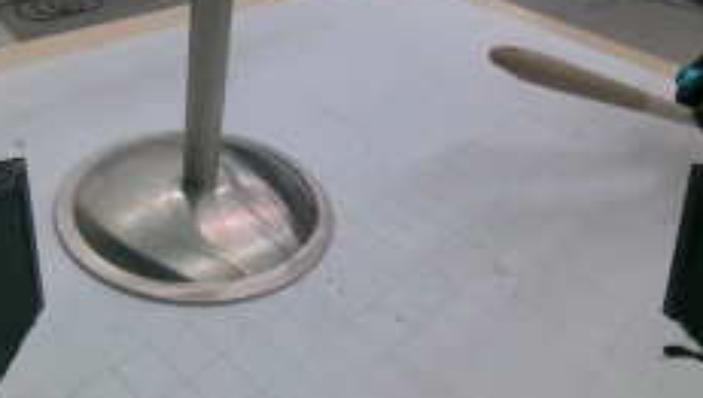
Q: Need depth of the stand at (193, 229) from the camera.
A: The depth is 33.4cm.
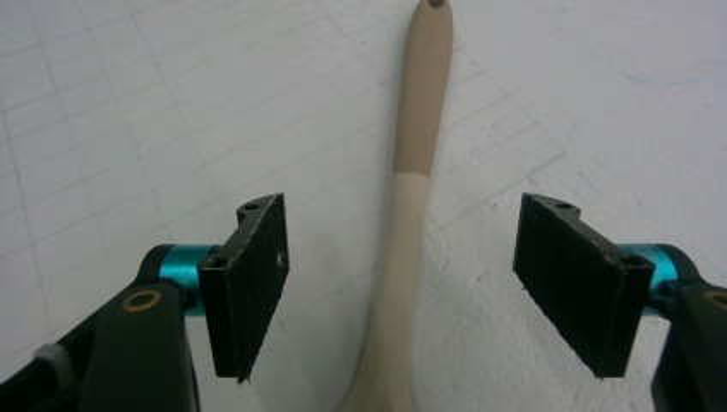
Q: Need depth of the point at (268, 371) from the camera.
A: The depth is 12.7cm.
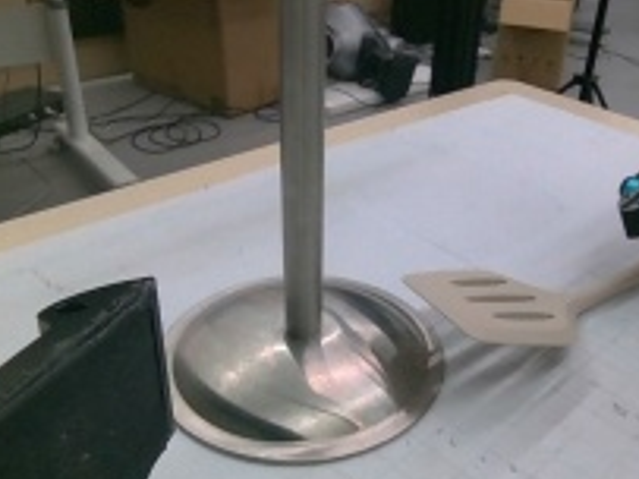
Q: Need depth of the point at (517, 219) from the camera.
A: The depth is 51.1cm.
